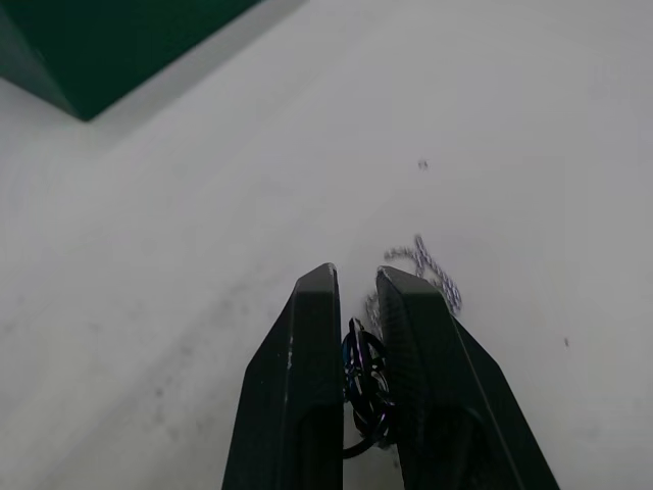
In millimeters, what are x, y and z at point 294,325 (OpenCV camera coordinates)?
(-6, 14, 70)

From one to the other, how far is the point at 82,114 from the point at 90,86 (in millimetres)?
13

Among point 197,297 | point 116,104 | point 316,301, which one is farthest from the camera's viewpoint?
point 116,104

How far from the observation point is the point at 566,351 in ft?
0.328

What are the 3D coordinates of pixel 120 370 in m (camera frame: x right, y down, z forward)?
(-0.056, 0.035, 0.108)

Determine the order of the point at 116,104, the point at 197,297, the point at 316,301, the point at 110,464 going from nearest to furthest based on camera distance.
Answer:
the point at 316,301
the point at 110,464
the point at 197,297
the point at 116,104

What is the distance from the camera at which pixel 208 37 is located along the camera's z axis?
0.216 metres

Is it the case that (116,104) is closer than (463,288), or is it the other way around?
(463,288)

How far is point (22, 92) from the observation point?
19.7 centimetres

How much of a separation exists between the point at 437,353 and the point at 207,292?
3.01 inches

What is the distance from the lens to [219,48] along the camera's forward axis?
20.8 centimetres

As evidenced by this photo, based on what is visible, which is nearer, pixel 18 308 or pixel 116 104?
pixel 18 308

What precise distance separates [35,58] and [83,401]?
0.135 metres

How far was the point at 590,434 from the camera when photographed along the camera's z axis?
0.090 m

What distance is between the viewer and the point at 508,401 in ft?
0.203

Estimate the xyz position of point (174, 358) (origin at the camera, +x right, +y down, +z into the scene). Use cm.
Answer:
(-4.2, 3.2, 10.9)

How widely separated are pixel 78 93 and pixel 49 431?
0.139 meters

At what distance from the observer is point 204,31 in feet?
0.697

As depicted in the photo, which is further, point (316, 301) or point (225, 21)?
point (225, 21)

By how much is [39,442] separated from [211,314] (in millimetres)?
52

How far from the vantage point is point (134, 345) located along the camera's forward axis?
112 mm

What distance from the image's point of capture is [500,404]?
6.2 centimetres

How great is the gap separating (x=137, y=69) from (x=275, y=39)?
0.071 meters
